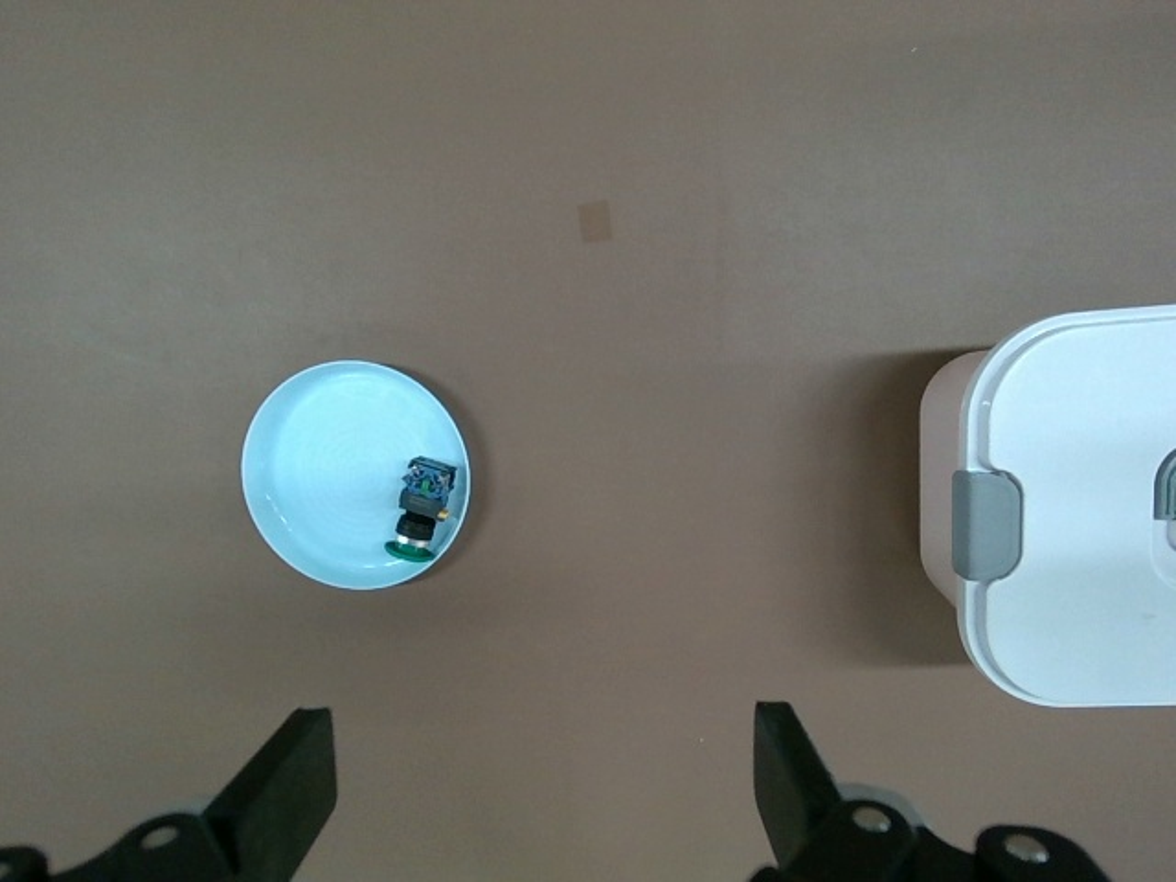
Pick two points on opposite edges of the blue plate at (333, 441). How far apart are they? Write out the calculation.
Physical span ≈ 18.3 cm
Edge pixels: (277, 553), (433, 397)
Span in pixels = √((433 − 277)² + (553 − 397)²) = 221 px
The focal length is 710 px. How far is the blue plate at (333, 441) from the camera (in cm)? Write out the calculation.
Depth = focal length × physical span / span in pixels = 710 × 18.3 / 221 = 58.8 cm
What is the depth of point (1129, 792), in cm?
58.9
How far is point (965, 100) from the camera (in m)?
0.53
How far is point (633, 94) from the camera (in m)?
0.54
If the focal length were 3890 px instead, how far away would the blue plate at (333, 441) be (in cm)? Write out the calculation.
Depth = focal length × physical span / span in pixels = 3890 × 18.3 / 221 = 322.1 cm
